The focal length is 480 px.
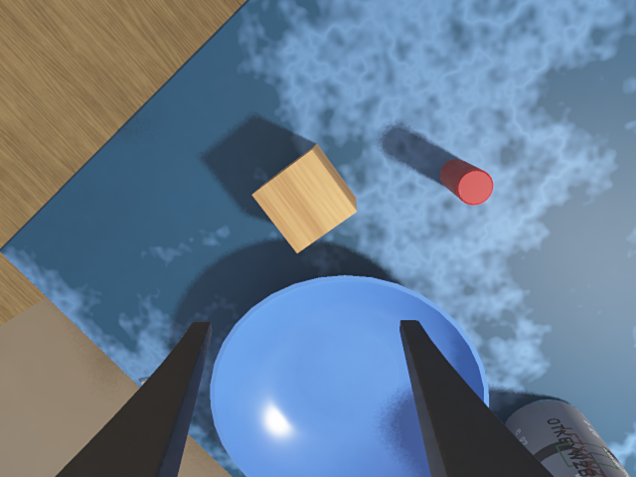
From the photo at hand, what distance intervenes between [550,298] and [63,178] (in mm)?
1147

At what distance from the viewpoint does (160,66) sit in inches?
42.32

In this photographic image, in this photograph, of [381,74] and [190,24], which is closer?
[381,74]

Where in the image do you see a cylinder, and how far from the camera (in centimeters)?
(466, 181), 26.7 centimeters

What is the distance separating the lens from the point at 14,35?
3.536 feet

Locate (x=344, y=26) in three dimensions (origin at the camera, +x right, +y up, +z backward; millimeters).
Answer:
(16, 132, -299)

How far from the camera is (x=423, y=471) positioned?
1.139 ft

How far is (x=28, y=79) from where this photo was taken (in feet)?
3.614

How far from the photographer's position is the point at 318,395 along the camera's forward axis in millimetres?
365

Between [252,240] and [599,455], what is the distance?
26.1cm

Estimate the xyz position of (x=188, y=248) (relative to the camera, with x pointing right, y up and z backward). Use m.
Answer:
(-0.093, -0.007, -0.345)

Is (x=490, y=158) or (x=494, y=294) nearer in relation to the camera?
(x=490, y=158)

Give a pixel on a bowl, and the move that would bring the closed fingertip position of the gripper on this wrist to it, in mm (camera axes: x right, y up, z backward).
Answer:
[331, 381], offset (15, -75, -182)

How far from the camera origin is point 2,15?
3.504 ft

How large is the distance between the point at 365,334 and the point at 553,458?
141mm

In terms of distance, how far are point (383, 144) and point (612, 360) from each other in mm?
228

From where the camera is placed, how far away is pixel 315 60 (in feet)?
1.001

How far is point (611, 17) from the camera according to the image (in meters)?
0.288

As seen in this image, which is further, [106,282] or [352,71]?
[106,282]

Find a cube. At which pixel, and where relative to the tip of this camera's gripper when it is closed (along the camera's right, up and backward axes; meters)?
(306,199), offset (-0.002, 0.056, -0.105)
